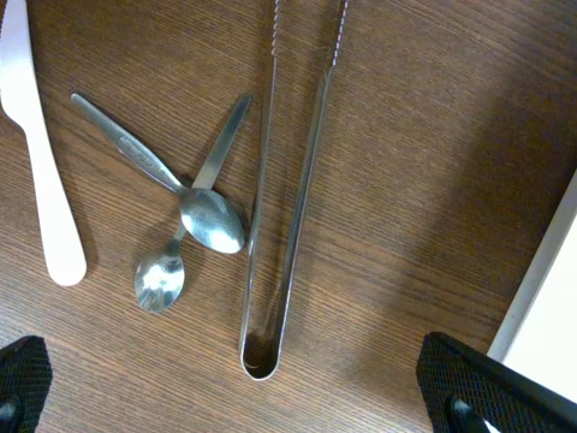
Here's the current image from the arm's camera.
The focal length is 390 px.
- up/down move to align with the long metal handle at <141, 155> (tool frame): up: 0.4 cm
- TCP vertical move in camera frame for the slim metal utensil handle at <261, 371>: down
- TCP delta to the white plastic knife: left: 12.5 cm; up: 3.4 cm; forward: 16.2 cm
